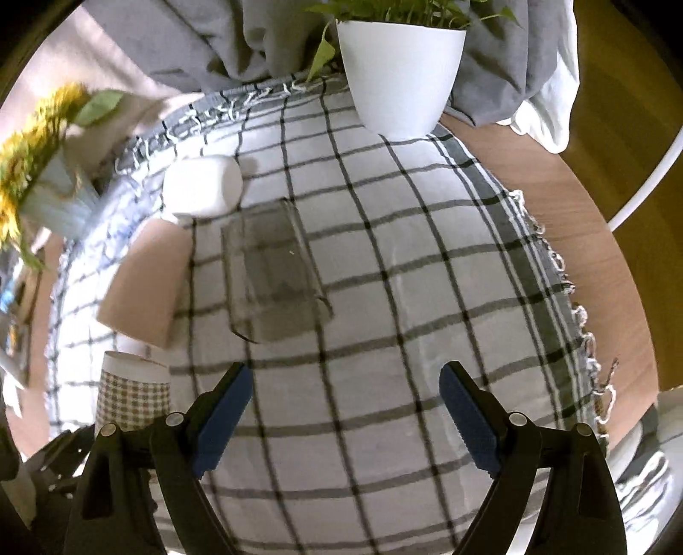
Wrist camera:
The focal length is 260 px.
[INFO] the surface at 215,410 camera distance (cm): 7
[INFO] depth to the surface at 537,257 (cm): 20
[INFO] the surface at 314,188 rearward offset from the surface at 458,290 (cm): 5
[INFO] the surface at 164,187 camera distance (cm): 20
[INFO] depth of the surface at 303,402 (cm): 18
[INFO] distance between the surface at 215,410 and the surface at 458,290 (cm): 19
[INFO] the surface at 182,178 depth (from camera) (cm): 20
[INFO] the surface at 303,402 → the surface at 182,178 length (cm): 23
